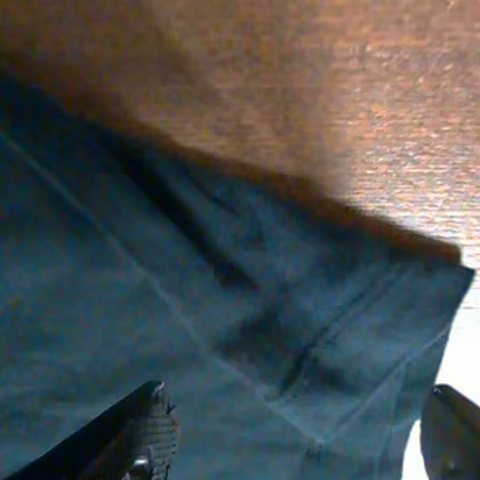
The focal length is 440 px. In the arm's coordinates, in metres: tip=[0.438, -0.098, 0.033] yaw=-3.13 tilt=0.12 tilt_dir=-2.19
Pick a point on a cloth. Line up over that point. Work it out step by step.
Cloth: at (87, 270)
Spot straight below the gripper: (287, 313)
Gap right in the image ~ -0.057 m
Gap up in the image ~ 0.015 m
Image right, in the arm's axes = (cos(yaw), sin(yaw)) = (cos(-3.13), sin(-3.13)) = (-1.000, -0.012)
Image up, in the arm's axes = (-sin(yaw), cos(yaw)) = (0.012, -1.000)
Move = gap right * image right + gap up * image up = -0.057 * (-1.000, -0.012) + 0.015 * (0.012, -1.000) = (0.057, -0.014) m
New position = tip + move = (0.438, -0.098) + (0.057, -0.014) = (0.495, -0.112) m
Distance to move = sqrt(0.057**2 + (-0.014)**2) = 0.059 m
Lined up before moving (within 0.02 m)? 0.059 >= 0.02, so no
